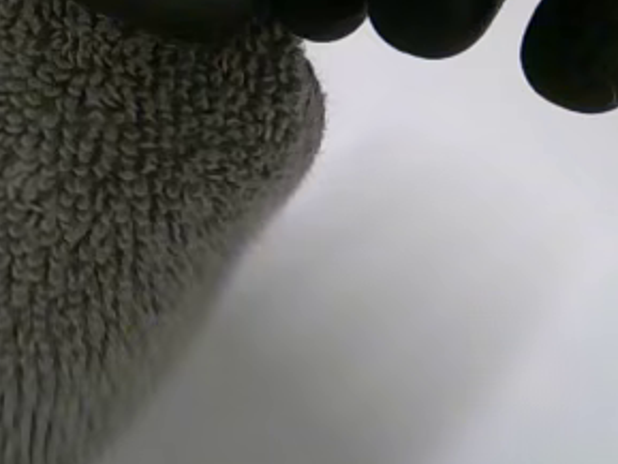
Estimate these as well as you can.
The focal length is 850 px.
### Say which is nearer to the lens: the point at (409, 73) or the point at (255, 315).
the point at (255, 315)

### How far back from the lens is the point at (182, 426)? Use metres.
0.307 m

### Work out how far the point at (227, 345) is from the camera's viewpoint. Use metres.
0.327 m

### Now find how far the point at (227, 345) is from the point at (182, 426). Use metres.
0.035 m

